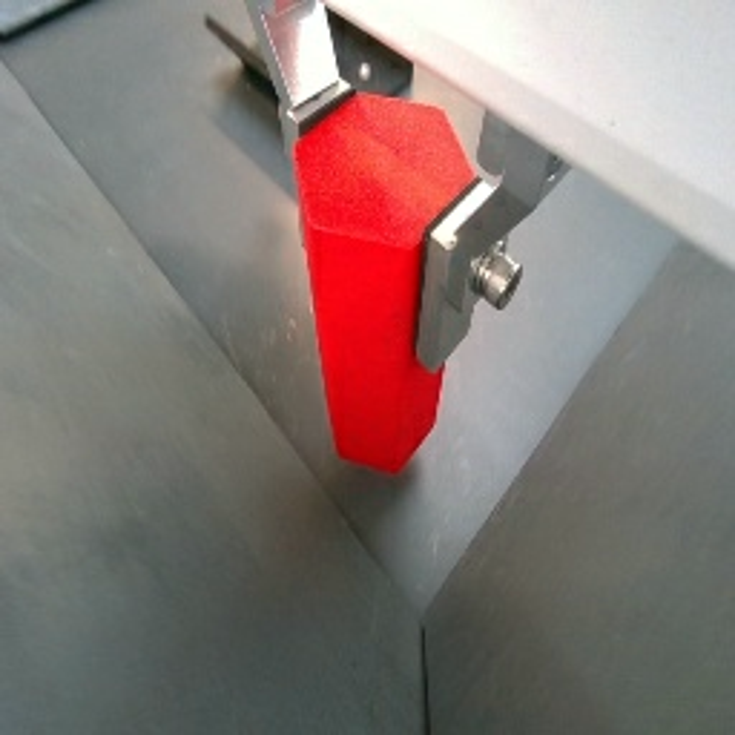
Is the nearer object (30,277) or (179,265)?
(30,277)

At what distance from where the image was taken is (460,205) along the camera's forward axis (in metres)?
0.108

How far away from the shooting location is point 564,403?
229mm

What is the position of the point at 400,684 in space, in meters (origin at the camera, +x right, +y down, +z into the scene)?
(0.014, 0.082, 0.152)

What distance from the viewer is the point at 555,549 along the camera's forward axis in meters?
0.161

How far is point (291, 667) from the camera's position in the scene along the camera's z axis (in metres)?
0.133

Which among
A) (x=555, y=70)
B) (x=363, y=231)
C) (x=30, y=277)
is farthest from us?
(x=30, y=277)

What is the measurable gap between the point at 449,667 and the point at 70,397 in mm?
150

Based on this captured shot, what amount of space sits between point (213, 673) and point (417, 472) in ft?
0.392

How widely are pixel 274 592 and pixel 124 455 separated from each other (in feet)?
0.204

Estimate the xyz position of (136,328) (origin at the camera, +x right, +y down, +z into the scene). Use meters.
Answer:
(-0.103, -0.013, 0.207)

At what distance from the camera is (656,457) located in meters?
0.162

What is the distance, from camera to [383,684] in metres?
0.148

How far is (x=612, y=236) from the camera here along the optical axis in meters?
0.279

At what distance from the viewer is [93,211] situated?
265 mm

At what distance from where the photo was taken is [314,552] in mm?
172

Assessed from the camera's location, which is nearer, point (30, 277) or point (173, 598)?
point (173, 598)

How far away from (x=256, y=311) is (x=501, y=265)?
177mm

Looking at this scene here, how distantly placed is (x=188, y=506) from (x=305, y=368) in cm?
10.1

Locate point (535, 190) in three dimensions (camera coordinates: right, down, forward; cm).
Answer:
(3.8, -2.8, 9.5)

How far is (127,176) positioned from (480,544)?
29.4 centimetres

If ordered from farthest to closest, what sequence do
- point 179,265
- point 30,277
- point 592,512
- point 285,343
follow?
point 179,265, point 285,343, point 30,277, point 592,512

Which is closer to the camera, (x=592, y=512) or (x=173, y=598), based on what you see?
(x=173, y=598)
